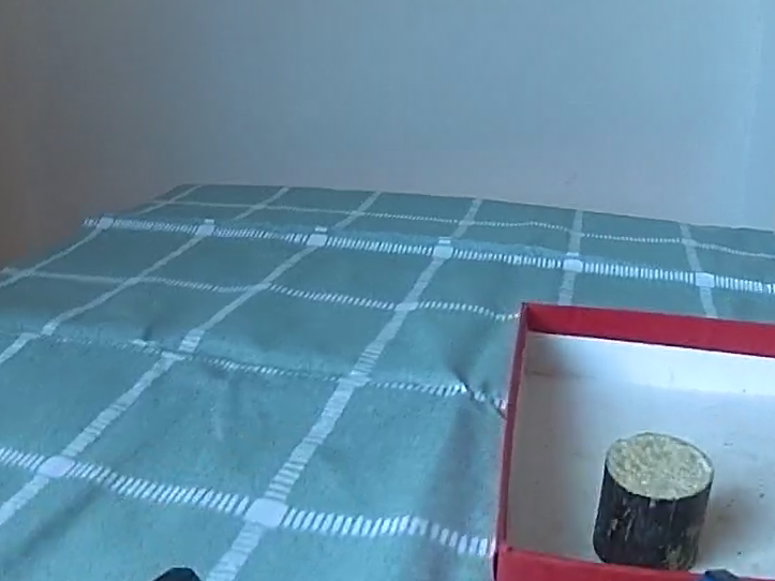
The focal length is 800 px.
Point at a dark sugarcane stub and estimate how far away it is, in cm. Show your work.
Pixel: (654, 502)
Edge pixels: (601, 493), (706, 509)
Size in pixels = sqrt((706 - 601)^2 + (509 - 493)^2) = 106 px
Physical size ≈ 3.1 cm
Distance = focal length * physical size / size in pixels = 800 * 3.1 / 106 = 23.4 cm
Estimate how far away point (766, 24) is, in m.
0.783
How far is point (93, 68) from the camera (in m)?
0.775
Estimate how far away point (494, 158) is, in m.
0.851
